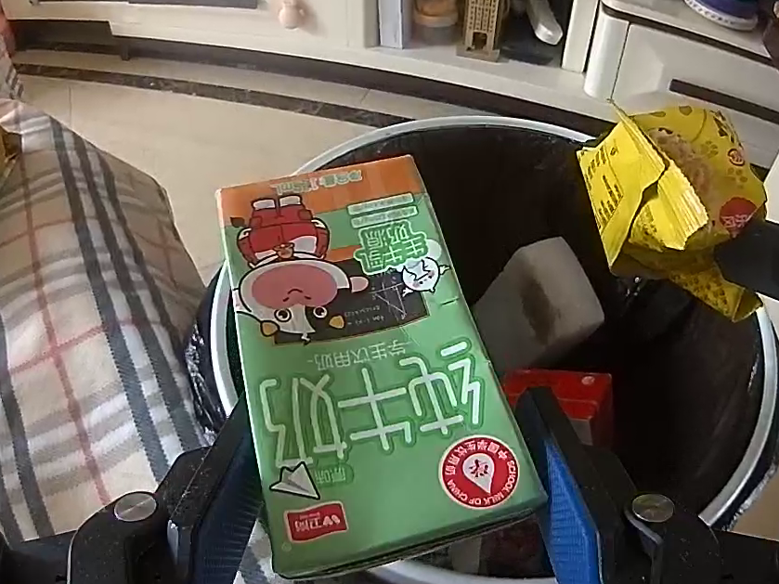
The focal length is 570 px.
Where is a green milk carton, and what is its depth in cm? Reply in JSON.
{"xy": [391, 449], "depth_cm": 9.3}
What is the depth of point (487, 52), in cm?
105.6
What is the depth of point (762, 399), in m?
0.156
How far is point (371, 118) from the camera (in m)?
1.104
